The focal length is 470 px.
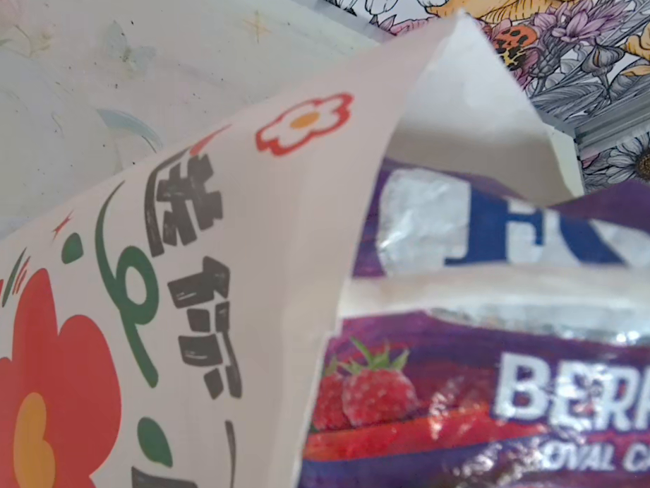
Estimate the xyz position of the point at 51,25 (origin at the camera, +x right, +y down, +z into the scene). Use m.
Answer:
(-0.211, -0.157, 0.346)

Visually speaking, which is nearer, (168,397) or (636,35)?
(168,397)

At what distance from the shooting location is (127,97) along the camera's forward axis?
370 mm

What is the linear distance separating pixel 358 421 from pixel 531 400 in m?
0.031

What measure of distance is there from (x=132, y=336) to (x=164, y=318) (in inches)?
0.52

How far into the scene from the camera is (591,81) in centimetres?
81.0

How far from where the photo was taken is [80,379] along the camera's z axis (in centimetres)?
12.2

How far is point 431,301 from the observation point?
0.286ft

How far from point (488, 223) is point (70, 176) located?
0.314 m

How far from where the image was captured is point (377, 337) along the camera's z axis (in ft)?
0.285

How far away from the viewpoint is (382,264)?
87 millimetres

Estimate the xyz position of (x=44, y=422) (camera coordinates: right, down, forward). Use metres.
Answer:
(-0.086, 0.052, 0.130)

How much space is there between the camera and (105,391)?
11.4 cm

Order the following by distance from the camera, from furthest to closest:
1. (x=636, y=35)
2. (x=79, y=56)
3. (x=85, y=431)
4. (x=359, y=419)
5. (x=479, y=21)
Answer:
1. (x=636, y=35)
2. (x=479, y=21)
3. (x=79, y=56)
4. (x=85, y=431)
5. (x=359, y=419)

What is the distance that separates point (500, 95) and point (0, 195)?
0.993ft

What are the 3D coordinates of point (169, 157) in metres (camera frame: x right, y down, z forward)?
(-0.040, -0.020, 0.116)

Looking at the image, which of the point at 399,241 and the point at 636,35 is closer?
the point at 399,241

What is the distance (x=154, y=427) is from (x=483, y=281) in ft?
0.240

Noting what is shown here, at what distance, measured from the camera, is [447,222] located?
0.299ft

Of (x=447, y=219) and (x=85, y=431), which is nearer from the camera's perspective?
(x=447, y=219)

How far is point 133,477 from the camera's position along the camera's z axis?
0.330 ft

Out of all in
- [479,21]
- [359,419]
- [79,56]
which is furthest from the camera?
[479,21]
